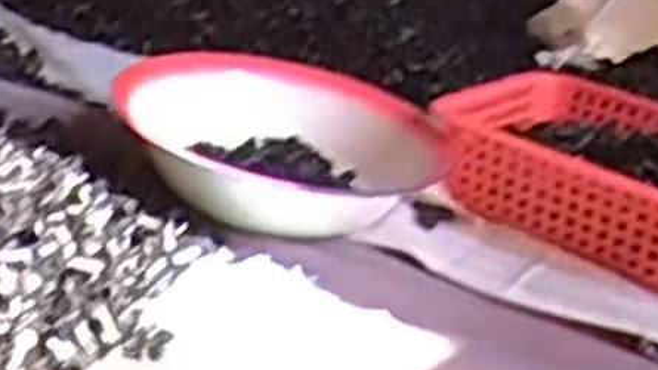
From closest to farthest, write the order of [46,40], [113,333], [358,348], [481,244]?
[113,333] → [358,348] → [481,244] → [46,40]

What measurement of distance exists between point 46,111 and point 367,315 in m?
0.388

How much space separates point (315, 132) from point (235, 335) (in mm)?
340

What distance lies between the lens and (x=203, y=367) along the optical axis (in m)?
0.661

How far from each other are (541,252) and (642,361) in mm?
186

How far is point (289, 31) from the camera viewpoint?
1287 millimetres

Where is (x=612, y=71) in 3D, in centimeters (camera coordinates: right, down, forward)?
(33.2, -13.3, 137.0)

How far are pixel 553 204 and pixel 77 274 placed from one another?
15.60 inches

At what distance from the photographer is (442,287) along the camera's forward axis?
0.824 meters

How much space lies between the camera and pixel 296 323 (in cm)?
73.7

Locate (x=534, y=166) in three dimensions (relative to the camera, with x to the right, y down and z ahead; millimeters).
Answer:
(161, -15, 921)

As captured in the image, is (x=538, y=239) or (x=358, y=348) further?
(x=538, y=239)

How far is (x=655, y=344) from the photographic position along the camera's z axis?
78.9 centimetres

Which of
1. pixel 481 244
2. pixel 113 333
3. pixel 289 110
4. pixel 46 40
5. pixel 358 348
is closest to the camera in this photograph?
pixel 113 333

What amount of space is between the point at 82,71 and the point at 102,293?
51.8cm

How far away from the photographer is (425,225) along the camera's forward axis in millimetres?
935

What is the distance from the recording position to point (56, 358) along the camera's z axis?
2.131ft

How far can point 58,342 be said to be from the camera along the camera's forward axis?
0.653 m

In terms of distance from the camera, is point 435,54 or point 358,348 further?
point 435,54

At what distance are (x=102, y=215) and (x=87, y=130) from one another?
0.229m

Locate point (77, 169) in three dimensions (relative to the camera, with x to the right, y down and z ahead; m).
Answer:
(-0.175, -0.011, 0.804)

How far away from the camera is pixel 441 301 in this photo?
2.625 ft
